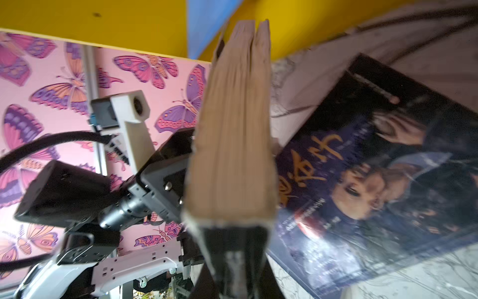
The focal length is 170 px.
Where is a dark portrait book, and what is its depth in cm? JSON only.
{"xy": [377, 165], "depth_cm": 14.9}
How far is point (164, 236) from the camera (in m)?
0.797
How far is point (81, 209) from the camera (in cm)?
19.2
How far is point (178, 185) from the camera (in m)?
0.180
